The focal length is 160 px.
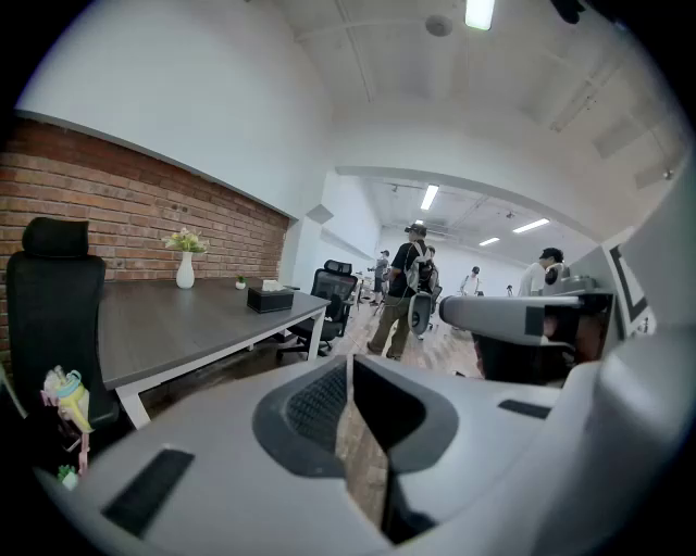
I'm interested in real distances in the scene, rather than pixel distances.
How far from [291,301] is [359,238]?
3.298 metres

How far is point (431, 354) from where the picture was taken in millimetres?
2211

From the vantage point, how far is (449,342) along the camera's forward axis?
283.8cm

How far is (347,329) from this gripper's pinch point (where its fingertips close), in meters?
2.570

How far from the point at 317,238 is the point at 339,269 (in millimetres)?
495

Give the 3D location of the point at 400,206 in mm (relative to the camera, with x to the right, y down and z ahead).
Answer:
(1541, -2123, 4579)

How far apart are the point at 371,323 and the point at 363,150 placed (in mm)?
2768

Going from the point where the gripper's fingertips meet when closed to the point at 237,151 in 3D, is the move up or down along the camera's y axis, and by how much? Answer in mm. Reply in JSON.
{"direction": "up", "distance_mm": 887}

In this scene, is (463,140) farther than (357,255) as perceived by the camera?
No

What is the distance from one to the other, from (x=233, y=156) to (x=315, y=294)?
1505mm

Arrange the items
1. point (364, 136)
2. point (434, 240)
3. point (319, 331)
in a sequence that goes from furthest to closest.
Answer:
point (434, 240) > point (364, 136) > point (319, 331)

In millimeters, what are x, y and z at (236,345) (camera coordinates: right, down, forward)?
(-370, 226, 457)

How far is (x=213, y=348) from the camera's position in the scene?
1.224ft

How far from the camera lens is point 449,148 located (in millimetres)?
1307

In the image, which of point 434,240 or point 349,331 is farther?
point 434,240

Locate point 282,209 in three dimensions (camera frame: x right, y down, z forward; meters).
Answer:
(-0.617, -0.635, 1.392)

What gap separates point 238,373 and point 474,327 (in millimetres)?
1653

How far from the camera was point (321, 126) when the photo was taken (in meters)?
1.499

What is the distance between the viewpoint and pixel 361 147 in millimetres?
1578

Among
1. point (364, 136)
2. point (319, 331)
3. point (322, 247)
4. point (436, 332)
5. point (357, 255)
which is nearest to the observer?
point (319, 331)

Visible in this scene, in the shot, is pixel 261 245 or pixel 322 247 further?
pixel 322 247

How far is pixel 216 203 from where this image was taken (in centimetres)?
91.2

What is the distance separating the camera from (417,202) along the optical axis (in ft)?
13.338

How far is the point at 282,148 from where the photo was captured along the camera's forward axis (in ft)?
3.741

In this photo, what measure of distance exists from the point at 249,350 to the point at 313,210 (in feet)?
5.326

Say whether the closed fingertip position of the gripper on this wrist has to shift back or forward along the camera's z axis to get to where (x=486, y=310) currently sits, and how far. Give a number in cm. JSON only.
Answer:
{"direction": "back", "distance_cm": 2.0}

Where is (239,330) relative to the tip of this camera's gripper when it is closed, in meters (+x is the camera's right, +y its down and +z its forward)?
(-0.398, 0.137, 0.399)
